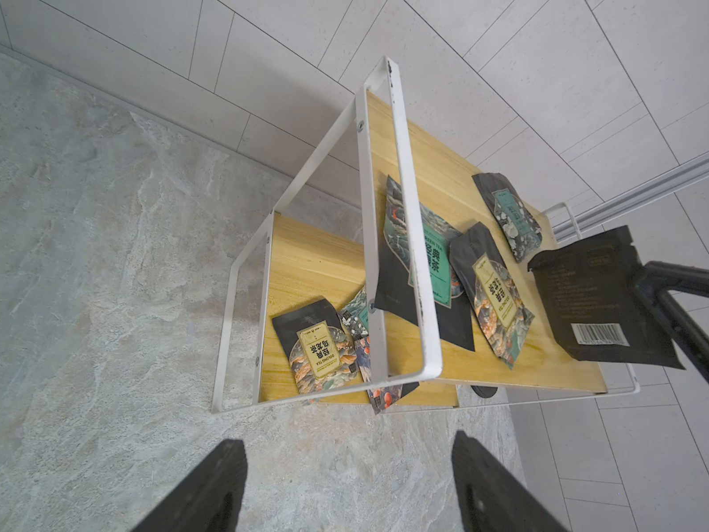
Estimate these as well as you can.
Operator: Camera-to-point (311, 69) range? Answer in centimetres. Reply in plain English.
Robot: About 45.5 cm.
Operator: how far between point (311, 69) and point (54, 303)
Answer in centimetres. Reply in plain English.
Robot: Straight line: 43.0 cm.
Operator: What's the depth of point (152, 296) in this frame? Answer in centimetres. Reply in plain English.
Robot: The camera is 37.8 cm from point (152, 296).
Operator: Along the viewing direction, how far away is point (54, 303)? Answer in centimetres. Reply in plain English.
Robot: Depth: 32.0 cm.
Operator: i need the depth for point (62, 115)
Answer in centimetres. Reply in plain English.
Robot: About 39.5 cm from the camera.
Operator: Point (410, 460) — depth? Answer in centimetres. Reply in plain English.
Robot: 51.2 cm from the camera.
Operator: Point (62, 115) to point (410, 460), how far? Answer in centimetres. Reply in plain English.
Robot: Roughly 71.0 cm.
